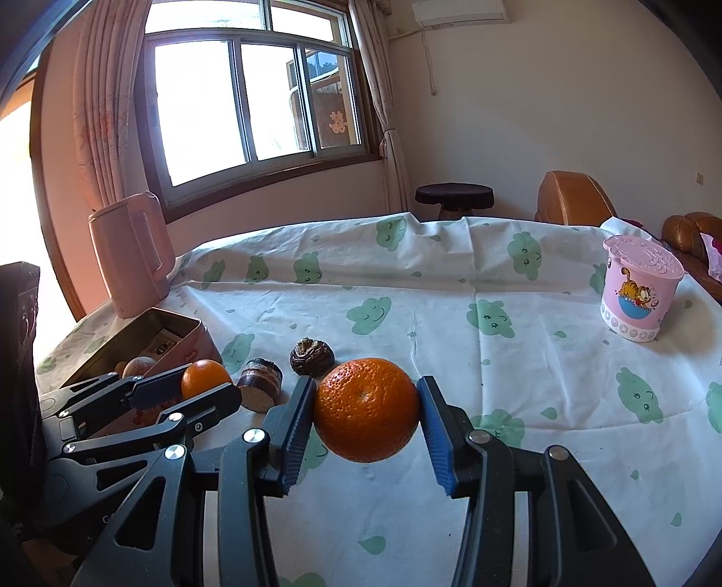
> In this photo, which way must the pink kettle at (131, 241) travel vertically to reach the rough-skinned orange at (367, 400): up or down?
down
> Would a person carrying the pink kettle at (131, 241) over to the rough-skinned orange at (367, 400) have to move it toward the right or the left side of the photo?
right
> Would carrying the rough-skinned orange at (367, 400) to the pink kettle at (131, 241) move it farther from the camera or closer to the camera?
farther
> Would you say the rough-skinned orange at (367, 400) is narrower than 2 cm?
no
